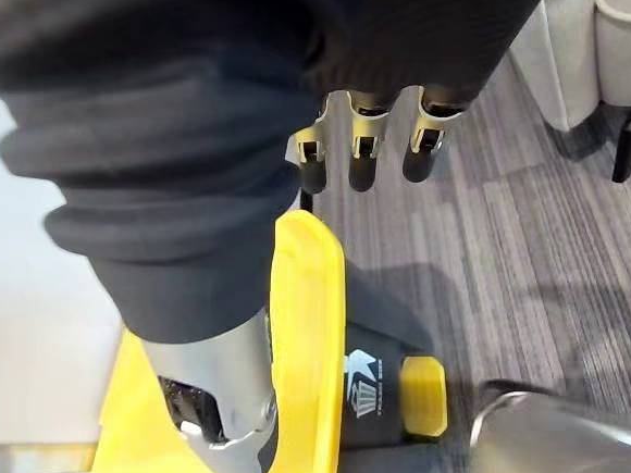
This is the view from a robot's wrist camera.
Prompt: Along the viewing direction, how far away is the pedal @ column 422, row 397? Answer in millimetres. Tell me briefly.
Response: The pedal @ column 422, row 397 sits 519 mm from the camera.

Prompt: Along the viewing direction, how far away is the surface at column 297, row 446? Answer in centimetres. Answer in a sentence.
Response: From the lens, the surface at column 297, row 446 is about 22.1 cm away.

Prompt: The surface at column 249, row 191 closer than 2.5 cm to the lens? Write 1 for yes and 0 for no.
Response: 0

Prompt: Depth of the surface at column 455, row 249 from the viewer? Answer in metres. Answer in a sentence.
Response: The surface at column 455, row 249 appears at a camera distance of 0.669 m.

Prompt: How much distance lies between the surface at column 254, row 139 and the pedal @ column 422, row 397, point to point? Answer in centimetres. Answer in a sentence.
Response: A straight line from the surface at column 254, row 139 to the pedal @ column 422, row 397 would be 57.3 cm long.

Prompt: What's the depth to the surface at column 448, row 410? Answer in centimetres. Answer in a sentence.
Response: Measured from the camera, the surface at column 448, row 410 is 54.9 cm away.

